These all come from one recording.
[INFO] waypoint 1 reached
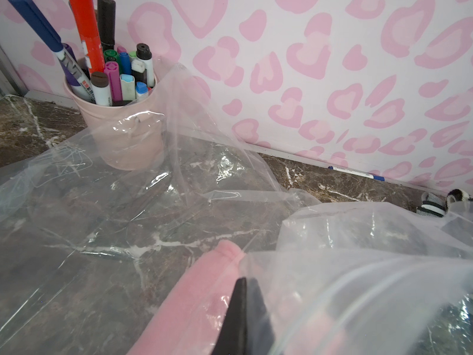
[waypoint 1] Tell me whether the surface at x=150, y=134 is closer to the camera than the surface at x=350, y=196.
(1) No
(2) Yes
2
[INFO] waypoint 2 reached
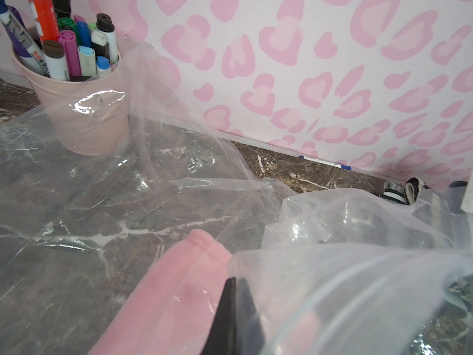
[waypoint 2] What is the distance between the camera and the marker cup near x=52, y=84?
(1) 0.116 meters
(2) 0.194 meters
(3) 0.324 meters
2
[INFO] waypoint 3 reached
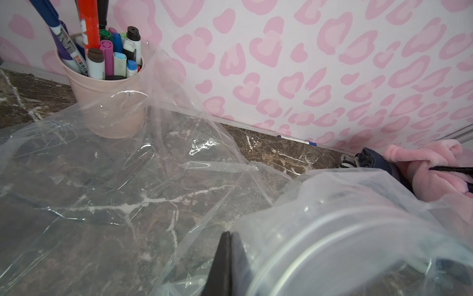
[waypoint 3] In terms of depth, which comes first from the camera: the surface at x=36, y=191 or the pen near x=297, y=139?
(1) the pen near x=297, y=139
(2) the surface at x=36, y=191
2
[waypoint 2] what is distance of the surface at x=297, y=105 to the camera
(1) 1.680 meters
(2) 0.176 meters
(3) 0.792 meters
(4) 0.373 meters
4
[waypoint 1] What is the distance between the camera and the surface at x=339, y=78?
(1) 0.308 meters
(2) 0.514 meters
1
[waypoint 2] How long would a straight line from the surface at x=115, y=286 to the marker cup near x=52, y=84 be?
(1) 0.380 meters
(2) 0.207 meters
2
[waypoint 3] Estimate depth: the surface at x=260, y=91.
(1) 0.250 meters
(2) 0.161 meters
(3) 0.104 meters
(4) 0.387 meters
4
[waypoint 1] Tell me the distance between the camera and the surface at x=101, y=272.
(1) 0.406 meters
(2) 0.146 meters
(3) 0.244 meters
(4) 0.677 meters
3
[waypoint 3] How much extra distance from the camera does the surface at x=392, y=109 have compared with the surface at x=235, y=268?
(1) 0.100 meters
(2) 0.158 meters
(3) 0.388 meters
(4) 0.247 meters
3
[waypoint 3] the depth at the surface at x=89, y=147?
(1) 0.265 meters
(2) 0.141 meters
1
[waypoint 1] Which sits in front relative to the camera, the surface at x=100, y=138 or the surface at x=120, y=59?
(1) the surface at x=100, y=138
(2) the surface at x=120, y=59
2
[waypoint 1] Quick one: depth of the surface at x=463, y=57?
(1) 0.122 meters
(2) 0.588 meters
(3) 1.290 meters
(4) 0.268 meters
4
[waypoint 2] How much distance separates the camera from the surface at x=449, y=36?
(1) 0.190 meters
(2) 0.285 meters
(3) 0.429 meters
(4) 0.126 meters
2
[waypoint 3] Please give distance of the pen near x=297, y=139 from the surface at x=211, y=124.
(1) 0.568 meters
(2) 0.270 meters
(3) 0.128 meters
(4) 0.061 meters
2
